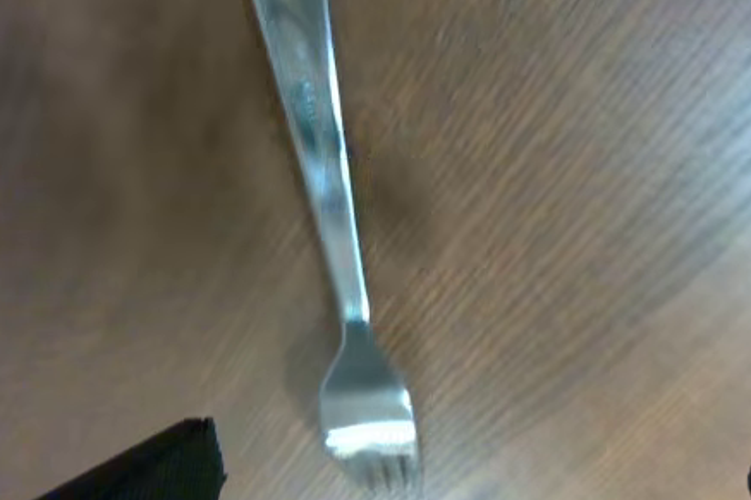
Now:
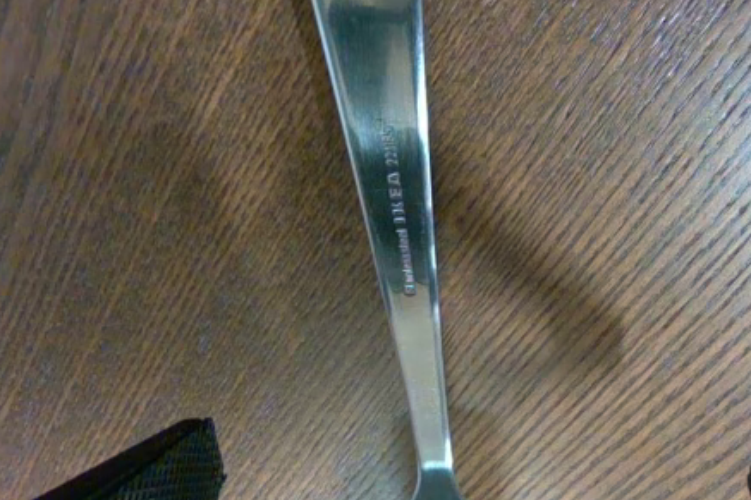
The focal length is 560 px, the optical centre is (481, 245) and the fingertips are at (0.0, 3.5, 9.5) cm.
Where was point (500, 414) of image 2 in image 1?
[409, 288]
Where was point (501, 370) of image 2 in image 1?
[406, 251]
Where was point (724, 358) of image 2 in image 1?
[584, 236]
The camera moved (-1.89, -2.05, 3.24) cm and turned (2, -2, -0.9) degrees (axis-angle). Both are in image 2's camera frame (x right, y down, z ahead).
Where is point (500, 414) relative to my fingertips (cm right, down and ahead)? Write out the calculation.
Match in image 1: (409, 288)
Lens distortion: small
Corrected for the turn = (409, 288) rotated by (-2, 2, 0.9) degrees = (428, 307)
Parallax in y = 307 - 414 = -107 px
Pixels from centre = 307 - 245 = 62 px
Depth = (focal length * move down - pixels from centre * move ahead) / parallax = (560 * (-2.05) - 62 * 3.24) / (-107) = (-1148 - 200.88) / (-107) = -1348.88 / (-107) = 12.6 cm
Right of the camera = (x - centre x) * depth / focal length = (500 - 481) * 12.6 / 560 = 0.4 cm
Down from the camera = (y - centre y) * depth / focal length = (414 - 245) * 12.6 / 560 = 3.8 cm
From the fingertips = (right, down, depth) - fingertips = (0.4, 3.8, 12.6) - (0.0, 3.5, 9.5) = (0.4, 0.3, 3.1) cm
Between the fingers? no
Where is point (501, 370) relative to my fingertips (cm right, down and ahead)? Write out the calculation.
Match in image 1: (406, 251)
Lens distortion: small
Corrected for the turn = (406, 251) rotated by (-2, 2, 0.9) degrees = (426, 269)
Parallax in y = 269 - 370 = -101 px
Pixels from centre = 269 - 245 = 24 px
Depth = (focal length * move down - pixels from centre * move ahead) / parallax = (560 * (-2.05) - 24 * 3.24) / (-101) = (-1148 - 77.76) / (-101) = -1225.76 / (-101) = 12.1 cm
Right of the camera = (x - centre x) * depth / focal length = (501 - 481) * 12.1 / 560 = 0.4 cm
Down from the camera = (y - centre y) * depth / focal length = (370 - 245) * 12.1 / 560 = 2.7 cm
From the fingertips = (right, down, depth) - fingertips = (0.4, 2.7, 12.1) - (0.0, 3.5, 9.5) = (0.4, -0.8, 2.6) cm
Between the fingers? no
